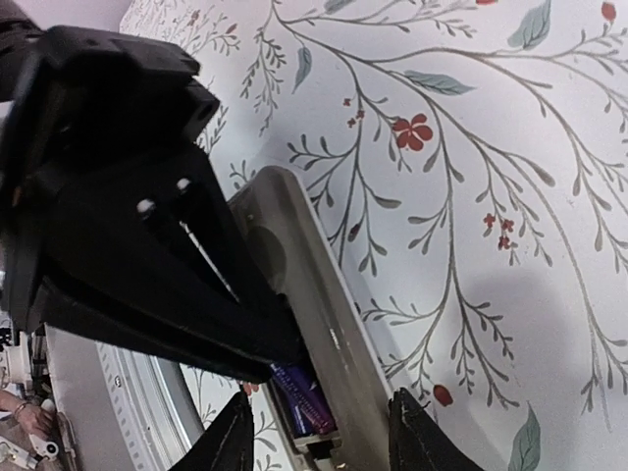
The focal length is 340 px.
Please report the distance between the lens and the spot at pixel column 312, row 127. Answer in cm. About 14.3cm from the camera.
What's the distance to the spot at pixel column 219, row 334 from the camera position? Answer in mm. That's 86mm.
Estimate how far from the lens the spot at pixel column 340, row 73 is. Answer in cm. 13.7cm, roughly.
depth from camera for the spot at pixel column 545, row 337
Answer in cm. Approximately 8.1cm.
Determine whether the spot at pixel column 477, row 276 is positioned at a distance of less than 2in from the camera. no
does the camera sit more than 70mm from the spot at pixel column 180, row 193 yes
